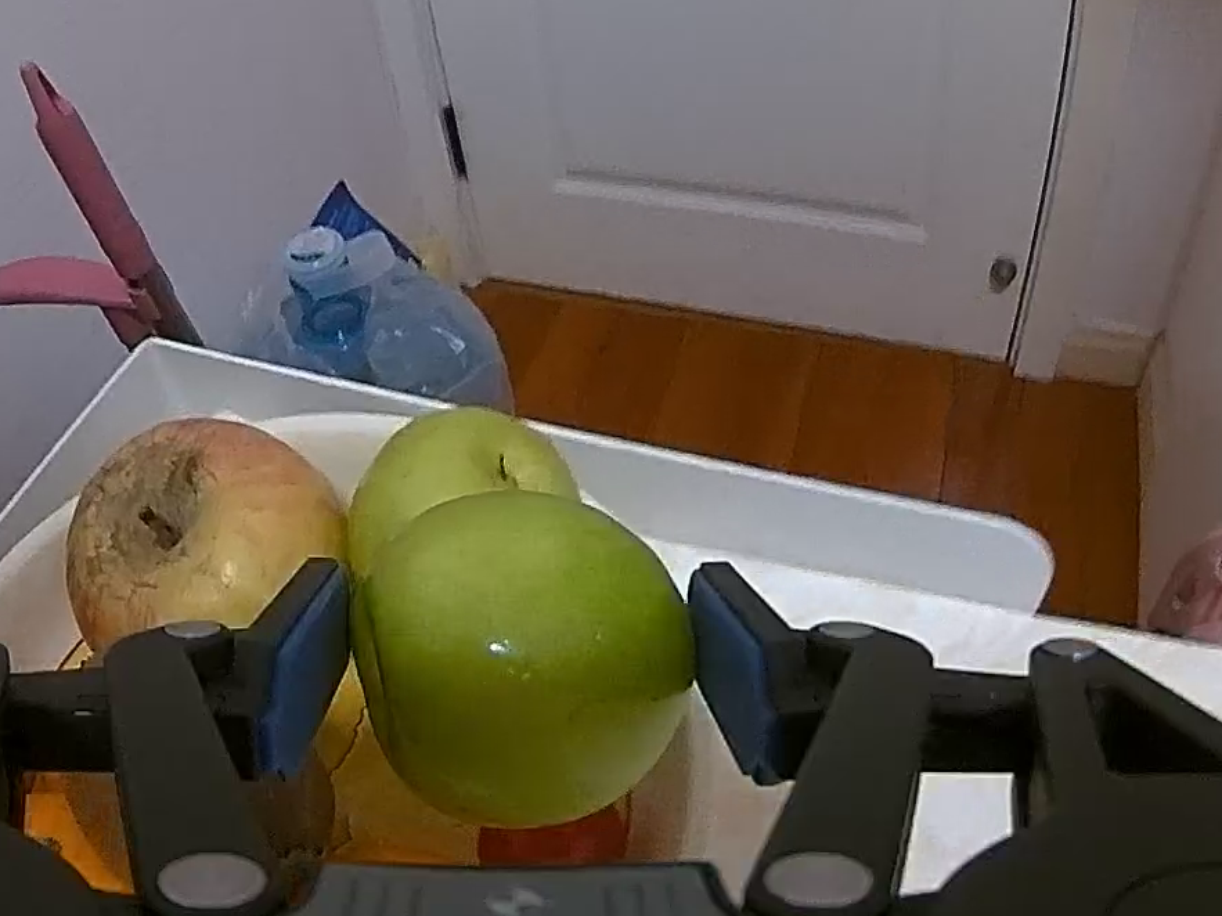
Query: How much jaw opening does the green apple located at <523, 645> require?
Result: about 1.7 inches
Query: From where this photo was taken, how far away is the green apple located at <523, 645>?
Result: about 4.7 inches
